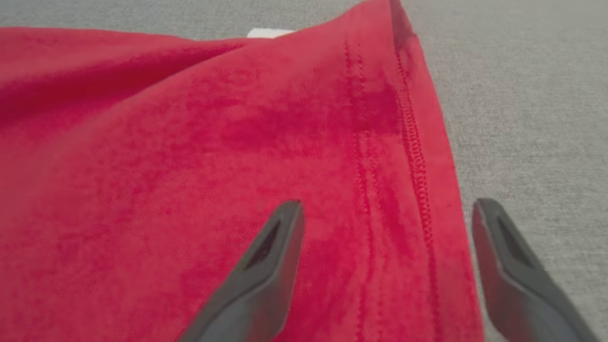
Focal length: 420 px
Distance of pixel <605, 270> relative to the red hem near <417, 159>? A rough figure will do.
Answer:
67 millimetres.
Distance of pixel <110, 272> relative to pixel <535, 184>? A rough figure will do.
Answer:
132 millimetres.
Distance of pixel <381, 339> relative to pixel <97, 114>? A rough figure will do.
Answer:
129 millimetres.
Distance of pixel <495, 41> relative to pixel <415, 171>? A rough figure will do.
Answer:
120 millimetres.
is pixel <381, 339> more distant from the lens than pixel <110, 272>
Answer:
No.
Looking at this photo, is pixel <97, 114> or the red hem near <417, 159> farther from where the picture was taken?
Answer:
Pixel <97, 114>.
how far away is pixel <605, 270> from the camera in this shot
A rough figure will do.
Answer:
108 millimetres.
